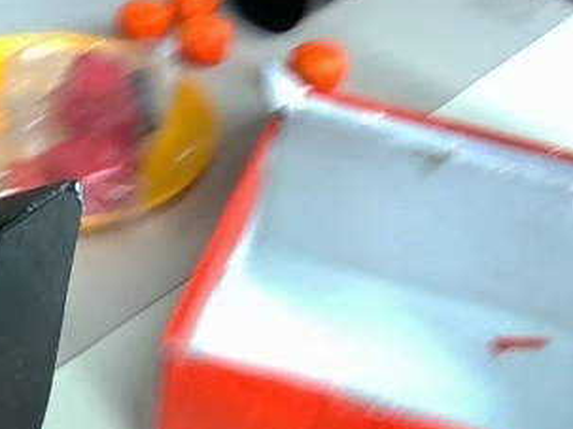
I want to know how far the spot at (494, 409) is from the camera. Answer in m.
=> About 0.331 m
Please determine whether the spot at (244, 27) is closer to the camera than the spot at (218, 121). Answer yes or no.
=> No
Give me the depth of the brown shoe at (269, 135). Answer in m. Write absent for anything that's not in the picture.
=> absent
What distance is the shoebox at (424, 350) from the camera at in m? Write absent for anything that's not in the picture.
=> About 0.350 m
